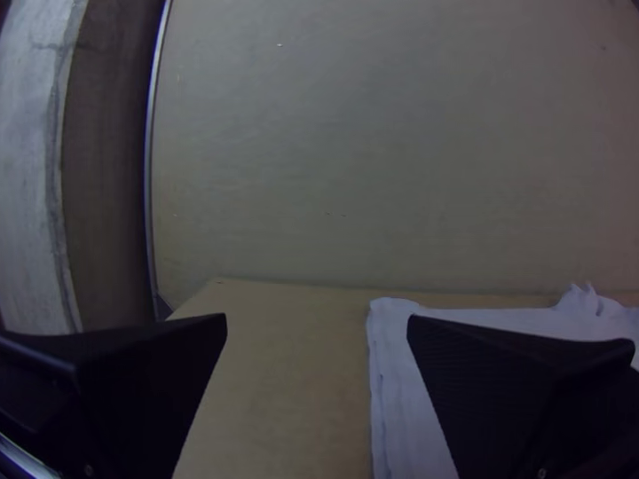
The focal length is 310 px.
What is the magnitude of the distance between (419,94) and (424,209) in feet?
0.722

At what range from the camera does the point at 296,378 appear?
11.04 inches

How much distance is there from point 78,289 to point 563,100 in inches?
41.87

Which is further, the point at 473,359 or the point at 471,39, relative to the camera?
the point at 471,39

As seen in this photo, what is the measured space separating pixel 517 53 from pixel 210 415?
2.604 ft

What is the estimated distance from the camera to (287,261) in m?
0.589

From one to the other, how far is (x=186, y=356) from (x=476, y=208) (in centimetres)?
58.4

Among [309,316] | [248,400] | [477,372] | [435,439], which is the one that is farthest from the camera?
[309,316]

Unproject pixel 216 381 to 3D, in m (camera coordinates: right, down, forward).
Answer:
(-0.099, 0.138, 0.263)

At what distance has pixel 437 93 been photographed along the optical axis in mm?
502

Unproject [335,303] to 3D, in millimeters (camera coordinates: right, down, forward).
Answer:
(25, 97, 457)

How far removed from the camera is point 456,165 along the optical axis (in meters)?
0.527

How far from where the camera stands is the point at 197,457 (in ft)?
0.566

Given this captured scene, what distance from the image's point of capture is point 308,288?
0.510m

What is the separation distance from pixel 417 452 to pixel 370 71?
57.5cm

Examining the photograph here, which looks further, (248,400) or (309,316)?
(309,316)

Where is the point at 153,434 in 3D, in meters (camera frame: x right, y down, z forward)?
(-0.039, 0.046, 0.054)

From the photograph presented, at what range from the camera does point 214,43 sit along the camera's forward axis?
1.654 feet

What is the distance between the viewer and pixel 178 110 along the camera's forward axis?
53.9 cm

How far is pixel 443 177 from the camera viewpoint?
534 mm

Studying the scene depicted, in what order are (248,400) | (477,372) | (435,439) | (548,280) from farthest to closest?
(548,280), (248,400), (435,439), (477,372)

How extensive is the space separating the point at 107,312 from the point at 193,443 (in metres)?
0.464

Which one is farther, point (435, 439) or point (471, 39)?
point (471, 39)
